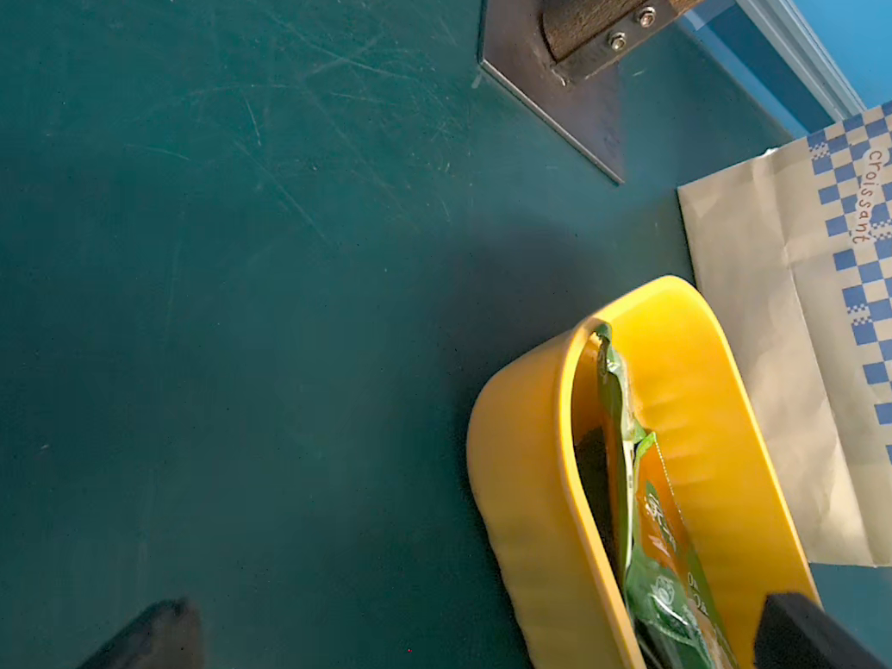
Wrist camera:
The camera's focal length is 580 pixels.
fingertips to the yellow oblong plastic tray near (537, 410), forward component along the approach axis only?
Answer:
9.6 centimeters.
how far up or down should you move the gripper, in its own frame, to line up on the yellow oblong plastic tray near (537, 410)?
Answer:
4.4 centimeters down.
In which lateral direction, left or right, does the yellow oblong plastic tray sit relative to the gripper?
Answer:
Right.
